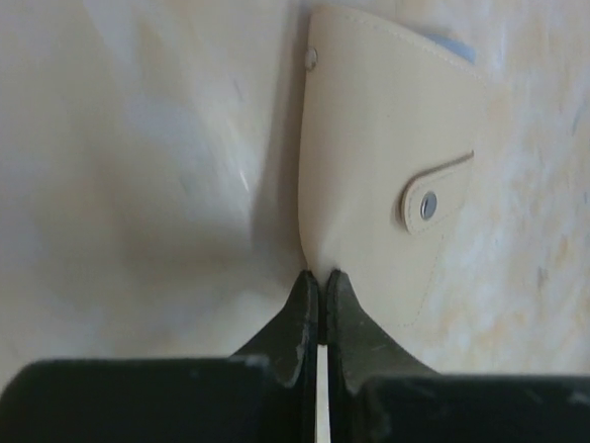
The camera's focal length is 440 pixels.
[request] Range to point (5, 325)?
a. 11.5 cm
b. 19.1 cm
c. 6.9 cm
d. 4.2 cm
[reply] a. 11.5 cm
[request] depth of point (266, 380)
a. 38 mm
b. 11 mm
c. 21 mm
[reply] a. 38 mm
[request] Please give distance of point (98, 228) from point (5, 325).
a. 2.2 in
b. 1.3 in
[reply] b. 1.3 in
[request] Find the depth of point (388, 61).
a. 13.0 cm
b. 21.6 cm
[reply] a. 13.0 cm
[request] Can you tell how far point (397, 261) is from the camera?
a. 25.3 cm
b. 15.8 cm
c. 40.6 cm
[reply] b. 15.8 cm
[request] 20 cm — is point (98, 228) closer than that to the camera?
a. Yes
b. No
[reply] a. Yes
